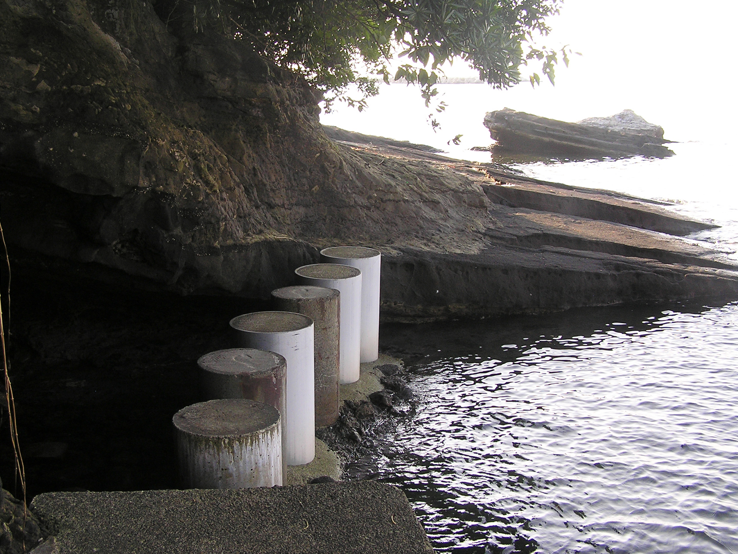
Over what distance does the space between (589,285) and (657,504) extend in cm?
613

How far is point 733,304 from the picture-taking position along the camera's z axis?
39.1 feet

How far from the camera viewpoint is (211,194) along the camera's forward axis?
7.32m

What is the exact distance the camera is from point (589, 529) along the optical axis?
5.34 m

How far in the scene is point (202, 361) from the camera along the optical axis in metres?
5.45

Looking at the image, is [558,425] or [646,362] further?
[646,362]

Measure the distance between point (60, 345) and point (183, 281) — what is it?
6.25 feet

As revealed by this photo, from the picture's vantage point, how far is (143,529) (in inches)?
140

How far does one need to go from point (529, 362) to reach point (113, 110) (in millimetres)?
6284

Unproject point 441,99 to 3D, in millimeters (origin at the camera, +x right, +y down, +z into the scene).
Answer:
(1115, -2751, 9805)

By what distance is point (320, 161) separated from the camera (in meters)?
10.2

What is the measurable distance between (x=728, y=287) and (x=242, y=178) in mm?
9470

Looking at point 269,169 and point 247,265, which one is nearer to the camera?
point 247,265

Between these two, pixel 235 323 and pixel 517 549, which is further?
pixel 235 323

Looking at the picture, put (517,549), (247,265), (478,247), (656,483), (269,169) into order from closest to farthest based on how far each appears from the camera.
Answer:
1. (517,549)
2. (656,483)
3. (247,265)
4. (269,169)
5. (478,247)

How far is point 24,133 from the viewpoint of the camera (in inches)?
231

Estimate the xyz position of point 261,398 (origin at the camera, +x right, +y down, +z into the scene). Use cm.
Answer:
(-91, 103, 531)

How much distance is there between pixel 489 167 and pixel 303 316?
14.3 metres

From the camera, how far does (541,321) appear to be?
35.3 ft

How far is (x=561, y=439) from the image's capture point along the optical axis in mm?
6828

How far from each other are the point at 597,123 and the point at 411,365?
4096 cm

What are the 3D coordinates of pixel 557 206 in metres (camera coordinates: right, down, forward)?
(4.44, -1.67, 15.00)

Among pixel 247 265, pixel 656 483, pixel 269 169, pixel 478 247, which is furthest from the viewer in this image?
pixel 478 247
